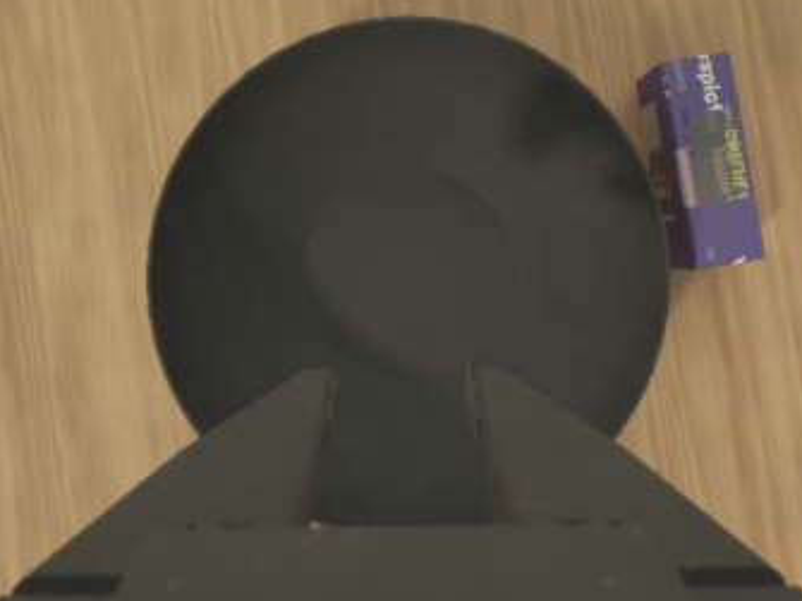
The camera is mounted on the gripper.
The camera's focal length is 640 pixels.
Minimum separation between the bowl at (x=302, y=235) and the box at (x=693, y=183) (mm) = 19mm
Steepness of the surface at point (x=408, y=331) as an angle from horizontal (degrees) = 0 deg
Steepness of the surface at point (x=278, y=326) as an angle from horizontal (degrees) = 34 deg
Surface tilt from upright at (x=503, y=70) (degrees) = 27 deg
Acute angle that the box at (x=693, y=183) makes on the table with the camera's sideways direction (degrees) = 81 deg
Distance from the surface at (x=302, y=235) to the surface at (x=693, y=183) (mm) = 117mm
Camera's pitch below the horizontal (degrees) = 86 deg
